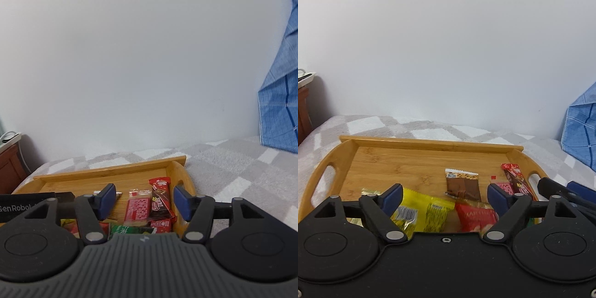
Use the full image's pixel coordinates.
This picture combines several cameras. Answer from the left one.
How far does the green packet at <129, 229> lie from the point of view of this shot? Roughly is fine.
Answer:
18 cm
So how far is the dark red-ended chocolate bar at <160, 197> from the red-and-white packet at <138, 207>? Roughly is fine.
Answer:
4 cm
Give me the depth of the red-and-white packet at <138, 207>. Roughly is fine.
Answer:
24 cm
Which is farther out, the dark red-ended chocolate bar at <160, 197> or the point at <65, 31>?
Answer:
the point at <65, 31>
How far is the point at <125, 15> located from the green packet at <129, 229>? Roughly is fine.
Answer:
47 cm
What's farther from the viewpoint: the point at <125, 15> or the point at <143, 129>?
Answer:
the point at <143, 129>
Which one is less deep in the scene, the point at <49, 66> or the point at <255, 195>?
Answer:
the point at <255, 195>
